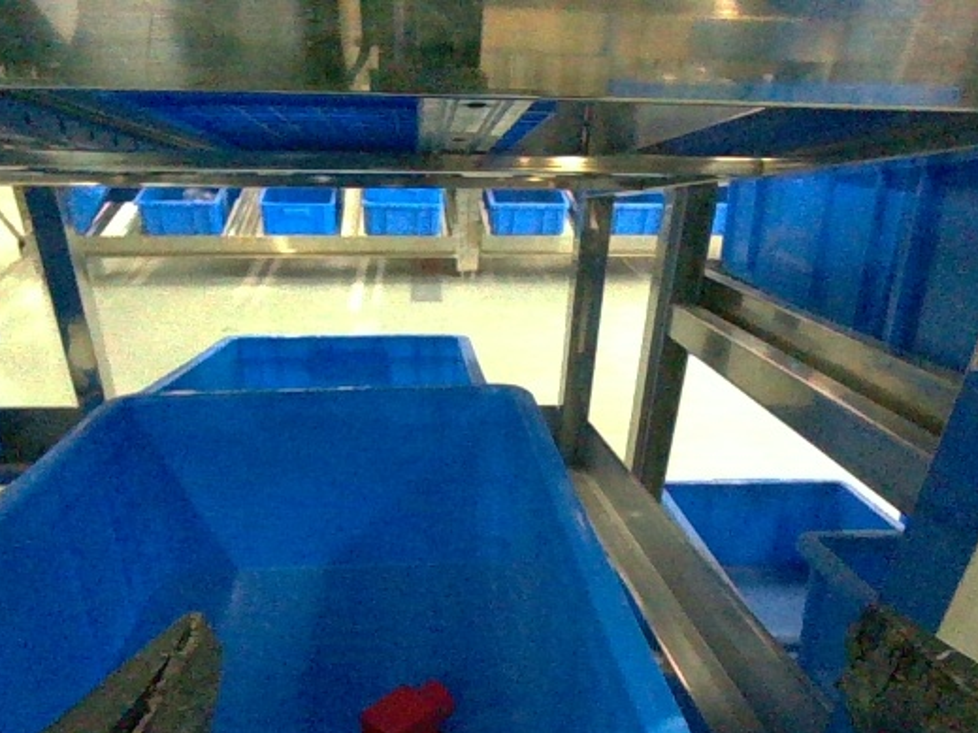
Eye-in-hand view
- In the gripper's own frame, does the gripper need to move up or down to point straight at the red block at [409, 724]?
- The gripper should go down.
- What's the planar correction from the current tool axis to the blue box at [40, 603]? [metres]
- Move 0.262 metres to the left and 0.221 metres down.
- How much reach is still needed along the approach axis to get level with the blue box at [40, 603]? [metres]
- That'd be 0.267 metres.
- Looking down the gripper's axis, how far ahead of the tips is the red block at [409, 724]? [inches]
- About 9.5 inches.
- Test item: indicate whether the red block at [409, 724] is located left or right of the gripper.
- Going by the photo, left.
